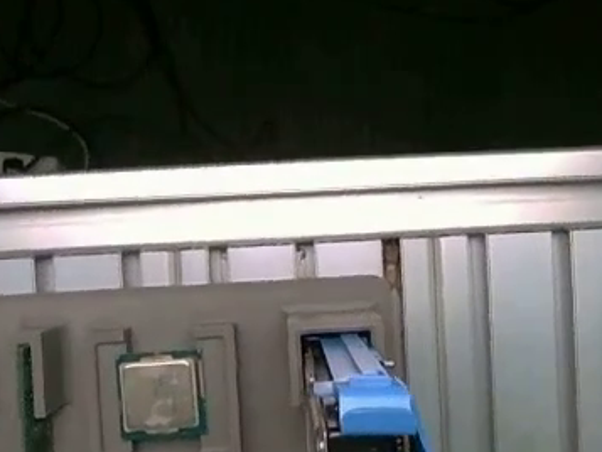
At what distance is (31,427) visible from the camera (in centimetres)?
27.7

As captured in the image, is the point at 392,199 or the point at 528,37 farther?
the point at 528,37

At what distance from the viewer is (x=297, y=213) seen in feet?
1.01

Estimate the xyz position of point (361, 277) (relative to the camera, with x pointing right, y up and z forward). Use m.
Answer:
(0.028, -0.023, 0.302)

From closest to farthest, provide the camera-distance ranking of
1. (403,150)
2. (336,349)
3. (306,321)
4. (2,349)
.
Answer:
(336,349) → (306,321) → (2,349) → (403,150)

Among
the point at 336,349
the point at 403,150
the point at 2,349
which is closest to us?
the point at 336,349

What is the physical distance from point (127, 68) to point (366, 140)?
426 millimetres

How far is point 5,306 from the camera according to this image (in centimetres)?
30.0

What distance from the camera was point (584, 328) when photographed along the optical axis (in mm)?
306

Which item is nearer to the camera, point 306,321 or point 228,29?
point 306,321

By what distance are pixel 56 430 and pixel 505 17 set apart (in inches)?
41.95

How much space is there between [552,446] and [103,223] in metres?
0.23

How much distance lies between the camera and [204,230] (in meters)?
0.31

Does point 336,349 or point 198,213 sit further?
point 198,213

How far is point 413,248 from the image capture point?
0.31m

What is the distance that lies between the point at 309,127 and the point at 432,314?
86.3 cm

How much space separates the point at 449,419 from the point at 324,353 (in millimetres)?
107

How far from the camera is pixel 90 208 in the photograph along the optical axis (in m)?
0.31

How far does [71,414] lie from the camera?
298mm

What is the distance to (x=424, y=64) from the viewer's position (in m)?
1.14

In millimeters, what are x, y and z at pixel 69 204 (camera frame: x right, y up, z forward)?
(-105, 9, 309)

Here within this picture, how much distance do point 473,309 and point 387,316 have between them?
0.04 m

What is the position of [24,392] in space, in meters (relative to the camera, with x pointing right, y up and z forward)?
(-0.112, -0.067, 0.272)
